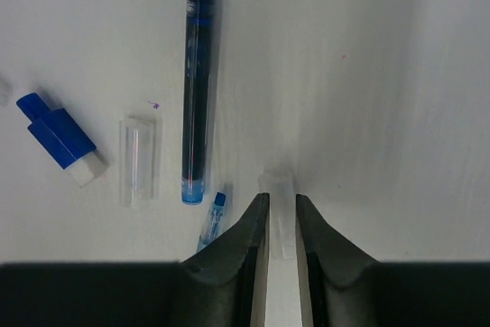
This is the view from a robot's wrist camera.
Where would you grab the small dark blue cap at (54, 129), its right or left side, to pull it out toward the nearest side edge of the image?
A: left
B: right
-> A
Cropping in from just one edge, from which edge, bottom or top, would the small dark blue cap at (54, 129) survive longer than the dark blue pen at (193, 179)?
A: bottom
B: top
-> A
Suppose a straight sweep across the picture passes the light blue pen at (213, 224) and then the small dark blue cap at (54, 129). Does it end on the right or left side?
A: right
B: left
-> B
